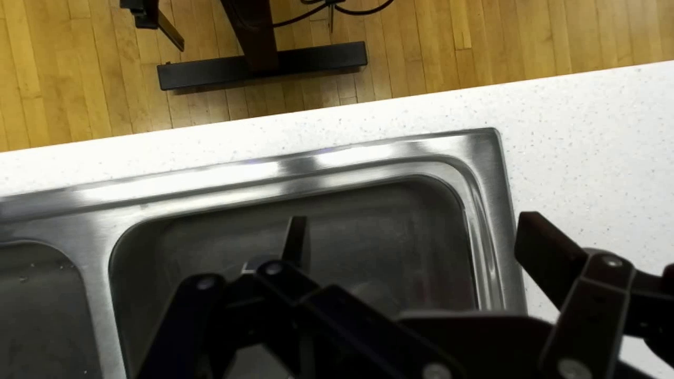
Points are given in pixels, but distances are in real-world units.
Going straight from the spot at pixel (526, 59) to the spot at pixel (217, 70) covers 40.3 in.
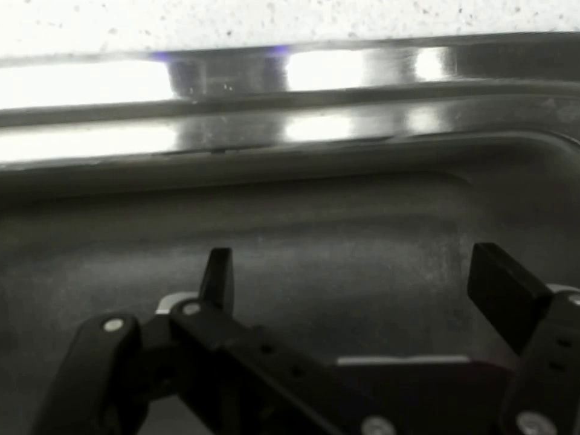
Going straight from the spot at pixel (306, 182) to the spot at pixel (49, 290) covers 6.7 in.
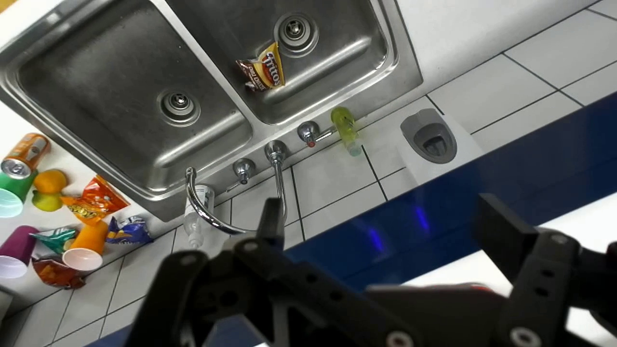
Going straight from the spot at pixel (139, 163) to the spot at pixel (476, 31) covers 35.9 in.
